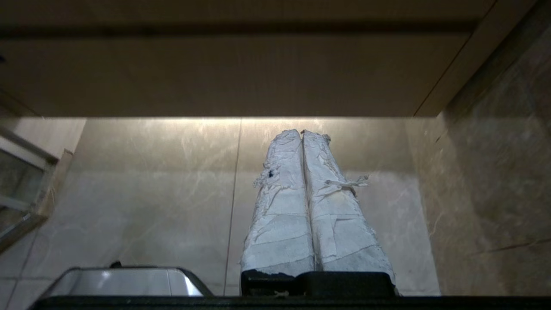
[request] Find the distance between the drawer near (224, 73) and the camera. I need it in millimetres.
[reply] Its depth is about 592 millimetres.
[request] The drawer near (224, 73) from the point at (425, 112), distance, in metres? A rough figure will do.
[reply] Roughly 0.50 metres in a straight line.
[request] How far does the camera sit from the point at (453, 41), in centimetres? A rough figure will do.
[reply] Estimated at 50 centimetres.
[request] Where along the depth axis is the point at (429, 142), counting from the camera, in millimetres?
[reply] About 781 millimetres.
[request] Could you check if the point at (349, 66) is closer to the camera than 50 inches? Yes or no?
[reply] yes
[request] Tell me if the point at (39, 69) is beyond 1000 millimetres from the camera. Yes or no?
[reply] no
